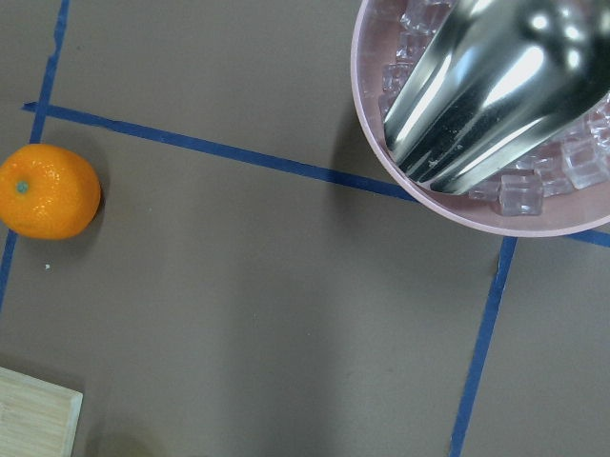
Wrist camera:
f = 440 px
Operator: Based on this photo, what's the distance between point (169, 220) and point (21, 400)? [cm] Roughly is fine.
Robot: 20
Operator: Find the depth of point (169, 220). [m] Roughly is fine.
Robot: 0.37
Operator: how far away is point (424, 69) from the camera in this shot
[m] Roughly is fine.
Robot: 0.27
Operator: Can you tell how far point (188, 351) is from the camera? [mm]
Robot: 370
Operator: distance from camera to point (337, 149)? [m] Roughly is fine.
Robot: 0.35
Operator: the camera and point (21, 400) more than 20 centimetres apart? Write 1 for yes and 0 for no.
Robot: 1
